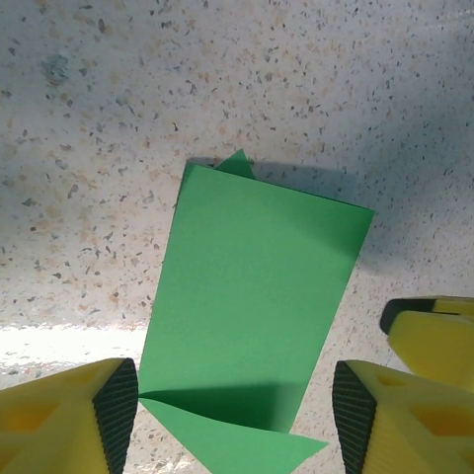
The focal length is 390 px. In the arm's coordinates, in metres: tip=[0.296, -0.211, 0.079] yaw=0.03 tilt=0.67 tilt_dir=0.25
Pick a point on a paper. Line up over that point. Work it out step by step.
Paper: pixel (261, 254)
Where the gripper would land: (123, 279)
Gap right in the image ≈ 0.060 m
Gap up in the image ≈ -0.001 m
Image right, in the arm's axes = (cos(yaw), sin(yaw)) = (cos(0.03), sin(0.03)) = (1.000, 0.030)
Image up, in the arm's axes = (-sin(yaw), cos(yaw)) = (-0.030, 1.000)
Move = gap right × image right + gap up × image up = 0.060 × (1.000, 0.030) + (-0.001) × (-0.030, 1.000) = (0.060, 0.001) m
Target = tip + move = (0.296, -0.211) + (0.060, 0.001) = (0.356, -0.210) m
Distance to move = √(0.060² + 0.001²) = 0.060 m
Lined up to begin with (within 0.02 m)? 0.060 ≥ 0.02, so no
